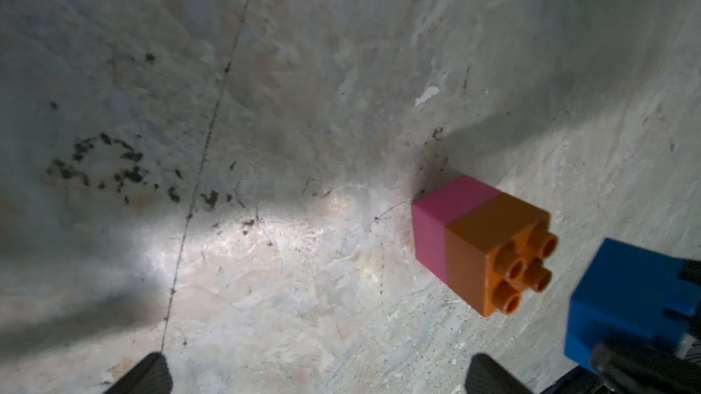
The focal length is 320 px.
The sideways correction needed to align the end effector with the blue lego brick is 106 mm right.
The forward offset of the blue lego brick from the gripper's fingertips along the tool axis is 18 mm.
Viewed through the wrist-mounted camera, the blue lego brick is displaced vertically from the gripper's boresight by 11 mm up.
